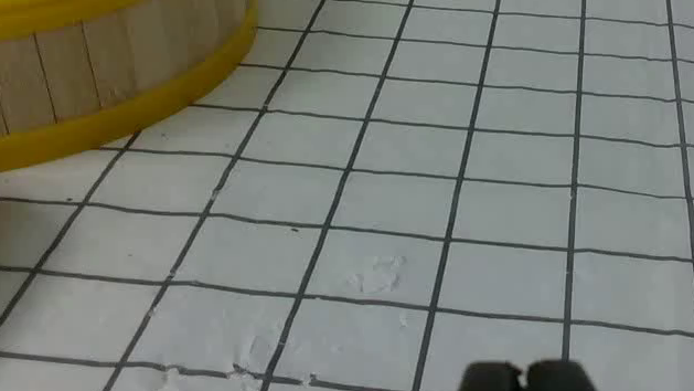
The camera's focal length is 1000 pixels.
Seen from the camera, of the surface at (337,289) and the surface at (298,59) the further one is the surface at (298,59).
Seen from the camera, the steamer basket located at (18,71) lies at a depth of 41 centimetres.
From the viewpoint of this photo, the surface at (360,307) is 36 centimetres away.
